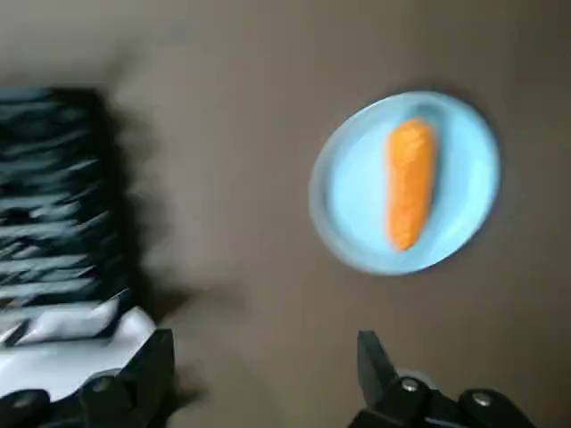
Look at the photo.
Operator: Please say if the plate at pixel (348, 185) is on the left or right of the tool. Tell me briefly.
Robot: The plate at pixel (348, 185)? right.
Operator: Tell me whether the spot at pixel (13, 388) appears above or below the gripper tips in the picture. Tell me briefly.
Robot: In the picture, the spot at pixel (13, 388) is below the gripper tips.
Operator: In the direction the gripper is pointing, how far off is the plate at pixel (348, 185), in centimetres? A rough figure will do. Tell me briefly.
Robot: Roughly 21 cm.
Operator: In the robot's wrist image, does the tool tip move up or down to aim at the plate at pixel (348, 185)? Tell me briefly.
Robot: Up in the wrist-cam view.
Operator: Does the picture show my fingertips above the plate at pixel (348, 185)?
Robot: No.
